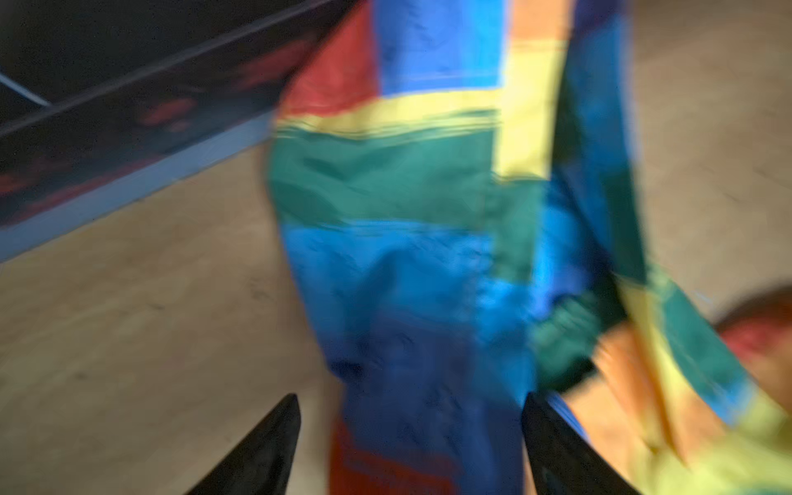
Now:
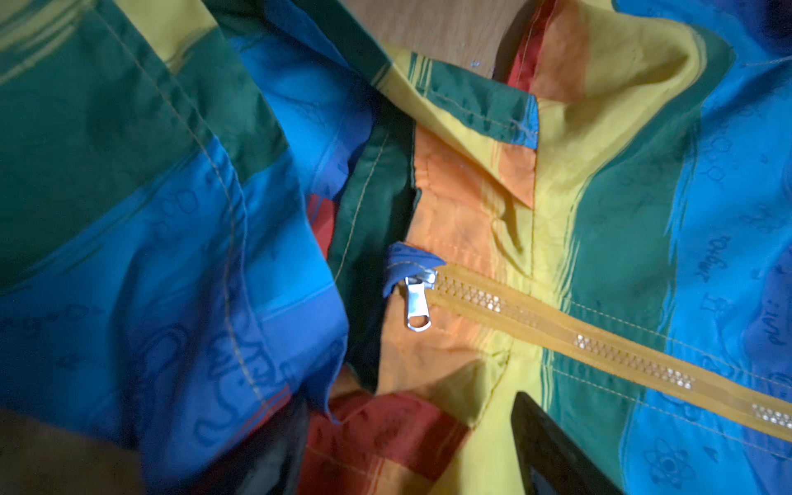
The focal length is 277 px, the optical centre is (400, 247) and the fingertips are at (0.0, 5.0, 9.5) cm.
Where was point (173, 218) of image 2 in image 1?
[428, 253]
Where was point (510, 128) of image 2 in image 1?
[706, 385]
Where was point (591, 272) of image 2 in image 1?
out of view
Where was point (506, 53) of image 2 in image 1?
[737, 309]
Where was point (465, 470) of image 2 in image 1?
out of view
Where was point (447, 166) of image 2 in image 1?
[631, 370]
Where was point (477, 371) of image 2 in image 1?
out of view
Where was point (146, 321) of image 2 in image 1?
[395, 318]
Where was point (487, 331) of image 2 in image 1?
out of view
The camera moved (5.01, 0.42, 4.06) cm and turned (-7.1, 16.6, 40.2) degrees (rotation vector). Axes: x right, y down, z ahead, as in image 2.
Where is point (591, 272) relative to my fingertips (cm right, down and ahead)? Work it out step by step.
Same point in image 1: out of view, so can't triangulate
Depth: about 12.9 cm
Right of the camera = (x - centre x) * depth / focal length = (591 - 400) * 12.9 / 277 = 8.9 cm
Down from the camera = (y - centre y) * depth / focal length = (272 - 247) * 12.9 / 277 = 1.2 cm
From the fingertips = (right, down, depth) - fingertips = (8.9, 1.2, 12.9) - (0.0, 5.0, 9.5) = (8.9, -3.8, 3.4) cm
Between the fingers? no
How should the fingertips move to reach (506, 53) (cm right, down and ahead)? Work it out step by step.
Same point in image 1: (737, 309)
Lens distortion: small, but non-square pixels can throw off triangulation
Depth: about 16.2 cm
Right of the camera: about 6.2 cm
Down from the camera: about -10.6 cm
From the fingertips = (right, down, depth) - fingertips = (6.2, -10.6, 16.2) - (0.0, 5.0, 9.5) = (6.2, -15.6, 6.7) cm
Between the fingers? no
